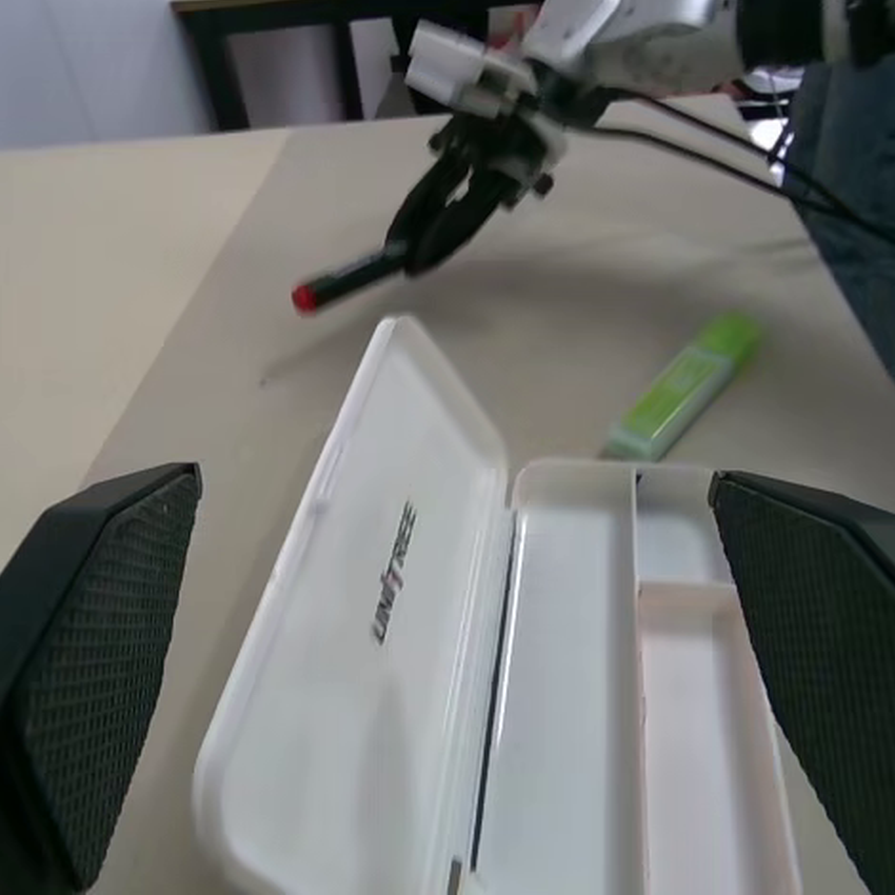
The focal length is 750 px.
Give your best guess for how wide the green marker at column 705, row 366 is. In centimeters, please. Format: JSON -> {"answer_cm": 2.3}
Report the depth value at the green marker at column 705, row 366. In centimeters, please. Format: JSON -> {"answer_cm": 34.8}
